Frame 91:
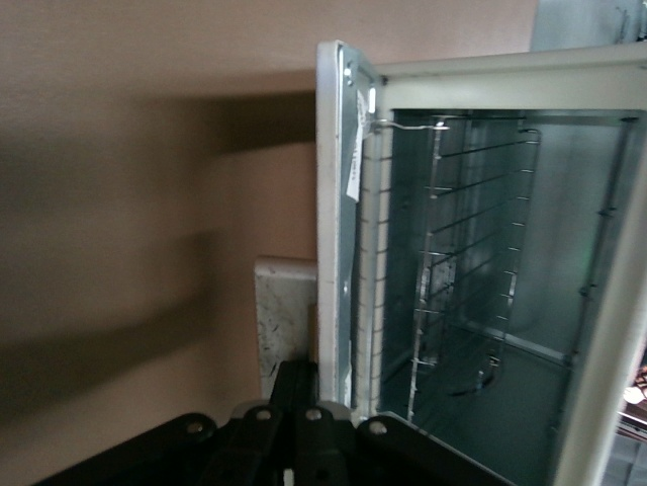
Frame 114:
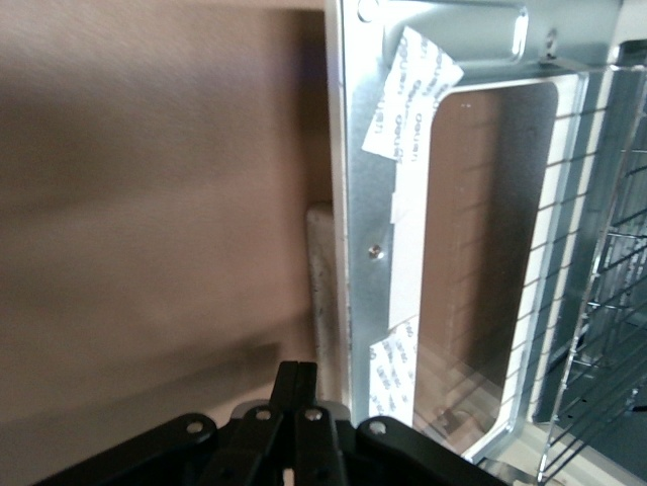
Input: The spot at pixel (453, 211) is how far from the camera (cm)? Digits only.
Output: 22.7
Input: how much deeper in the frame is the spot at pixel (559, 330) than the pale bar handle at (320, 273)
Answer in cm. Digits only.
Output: 10.6
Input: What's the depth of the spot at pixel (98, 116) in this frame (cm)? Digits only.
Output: 10.9
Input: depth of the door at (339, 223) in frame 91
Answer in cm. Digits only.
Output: 13.3
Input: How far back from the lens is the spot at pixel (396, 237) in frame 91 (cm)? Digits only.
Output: 32.3
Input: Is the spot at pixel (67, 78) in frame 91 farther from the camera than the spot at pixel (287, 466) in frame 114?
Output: yes
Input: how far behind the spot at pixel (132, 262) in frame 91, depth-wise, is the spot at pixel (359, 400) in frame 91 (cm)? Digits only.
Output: 13.6
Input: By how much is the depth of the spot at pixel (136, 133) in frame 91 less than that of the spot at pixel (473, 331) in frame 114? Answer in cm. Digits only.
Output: 9.6
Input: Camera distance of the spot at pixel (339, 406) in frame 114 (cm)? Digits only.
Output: 14.0
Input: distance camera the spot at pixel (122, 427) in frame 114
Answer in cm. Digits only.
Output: 14.2
